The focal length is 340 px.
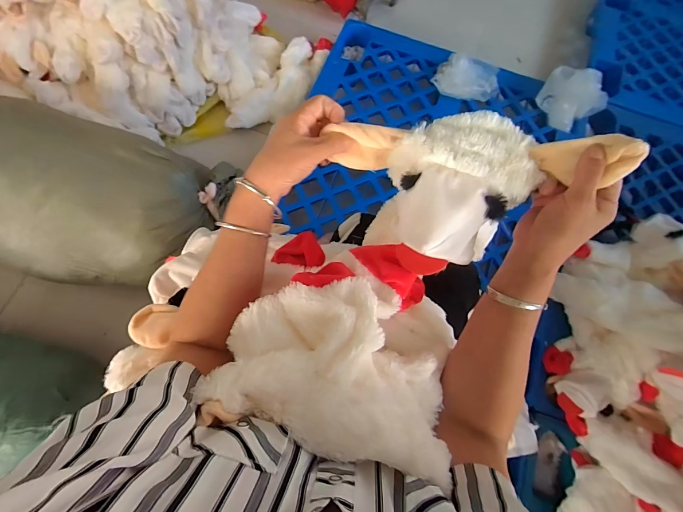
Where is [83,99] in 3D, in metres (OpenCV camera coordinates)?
(-0.915, -0.554, 1.188)

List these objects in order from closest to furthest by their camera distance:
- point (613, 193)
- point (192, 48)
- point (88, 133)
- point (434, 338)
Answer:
1. point (613, 193)
2. point (434, 338)
3. point (88, 133)
4. point (192, 48)

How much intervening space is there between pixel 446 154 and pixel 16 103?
111.1cm

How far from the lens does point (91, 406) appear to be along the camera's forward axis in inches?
10.53

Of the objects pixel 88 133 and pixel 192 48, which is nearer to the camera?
pixel 88 133

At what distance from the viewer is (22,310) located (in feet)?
3.618

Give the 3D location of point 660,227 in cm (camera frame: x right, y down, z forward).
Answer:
(103.3, -9.4, 108.4)

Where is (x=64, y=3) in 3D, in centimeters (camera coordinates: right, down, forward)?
(-87.1, -79.4, 105.4)

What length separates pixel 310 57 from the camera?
1.378 m

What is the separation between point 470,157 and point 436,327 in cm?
22.5

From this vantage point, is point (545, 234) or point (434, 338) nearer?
point (545, 234)

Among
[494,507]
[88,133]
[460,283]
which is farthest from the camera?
[88,133]

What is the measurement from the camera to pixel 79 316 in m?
1.197

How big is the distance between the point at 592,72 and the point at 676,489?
4.369 ft

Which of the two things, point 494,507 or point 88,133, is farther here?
point 88,133

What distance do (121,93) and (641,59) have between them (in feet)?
7.452

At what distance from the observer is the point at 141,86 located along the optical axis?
117.9 cm

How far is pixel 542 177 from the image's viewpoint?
1.183 feet

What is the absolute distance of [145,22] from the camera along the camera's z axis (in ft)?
3.491

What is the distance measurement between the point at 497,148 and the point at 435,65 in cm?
119.0

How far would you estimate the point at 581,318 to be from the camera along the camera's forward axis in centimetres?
95.9

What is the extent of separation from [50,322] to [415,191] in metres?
1.370

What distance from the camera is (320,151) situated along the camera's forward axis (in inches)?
14.45
